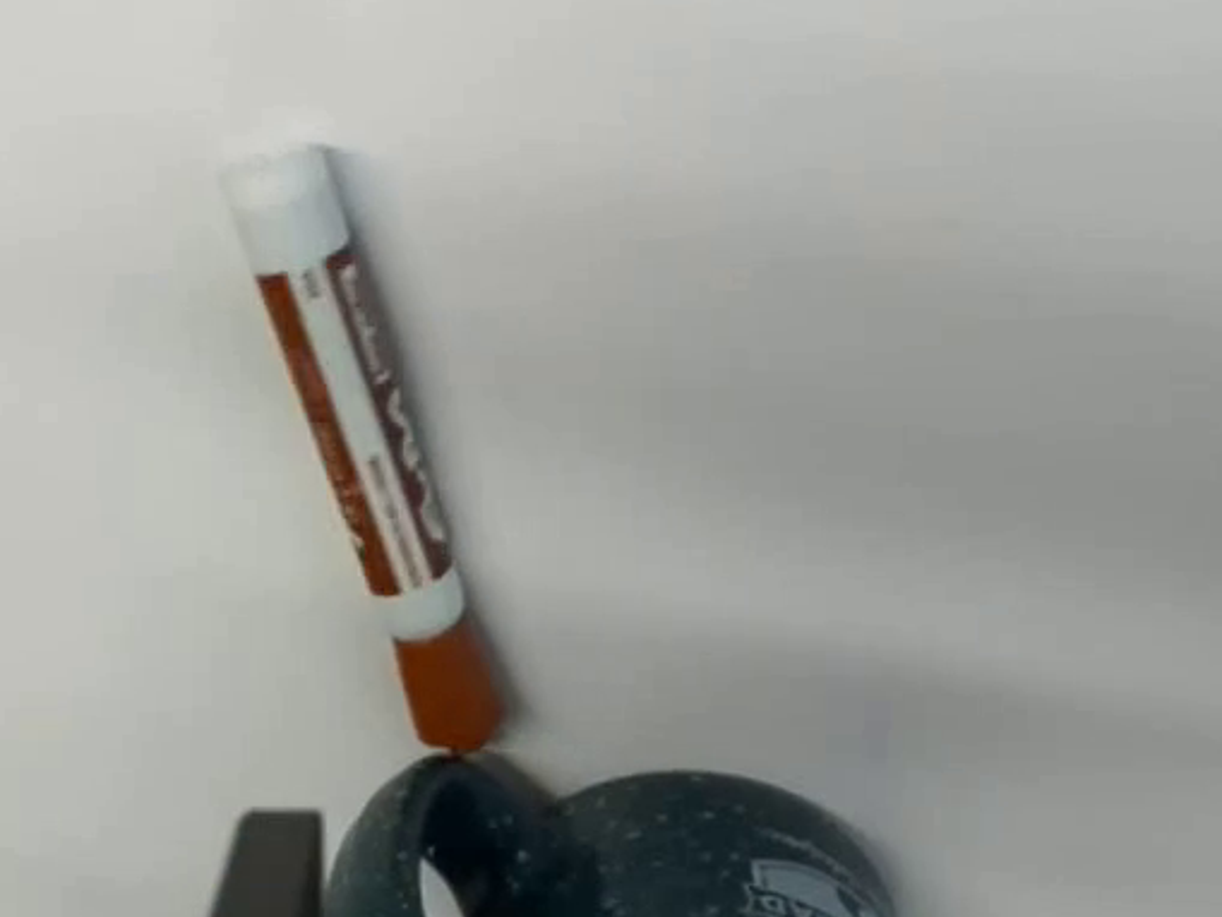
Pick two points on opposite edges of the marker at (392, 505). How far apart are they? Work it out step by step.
Actual size ≈ 12.1 cm
Edge pixels: (269, 153), (478, 747)
Size in pixels = √((478 - 269)² + (747 - 153)²) = 630 px
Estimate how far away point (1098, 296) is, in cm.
30.7
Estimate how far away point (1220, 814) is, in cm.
35.4
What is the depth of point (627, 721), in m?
0.36
